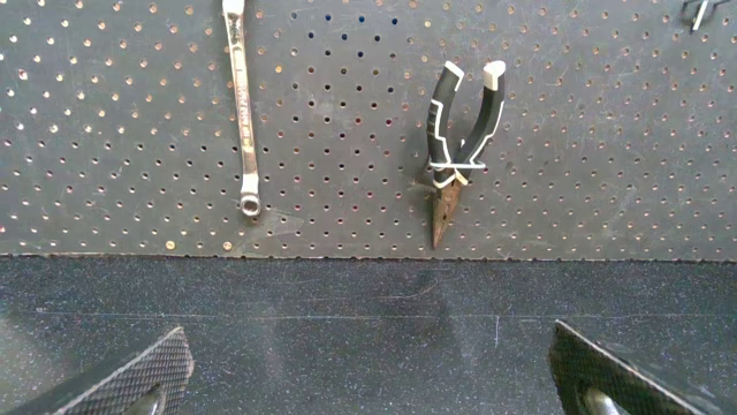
Question: By how much does the camera's distance to the wrench seen at (x=241, y=110) exceed its distance to the point at (x=60, y=391)?
Answer: 0.229 meters

Question: Camera distance of the point at (x=620, y=153)?
Answer: 0.337 meters

Question: Can you tell how far the point at (x=364, y=211) is from the camera?
Answer: 0.344 meters

